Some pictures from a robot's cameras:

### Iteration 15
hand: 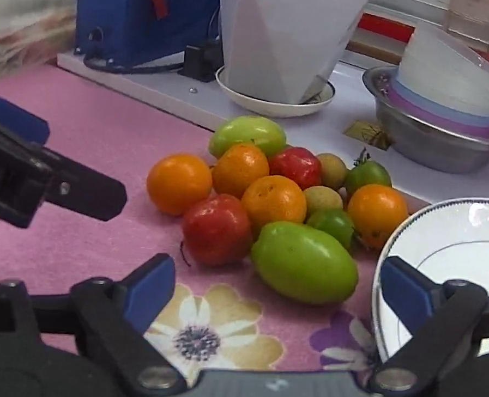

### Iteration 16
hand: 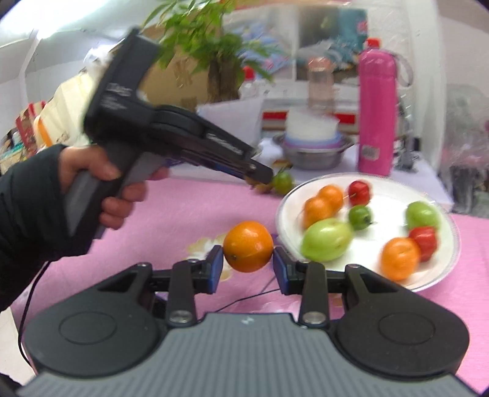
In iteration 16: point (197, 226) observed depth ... 0.29 meters
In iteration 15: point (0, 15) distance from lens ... 0.33 meters
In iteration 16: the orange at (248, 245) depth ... 0.13 meters
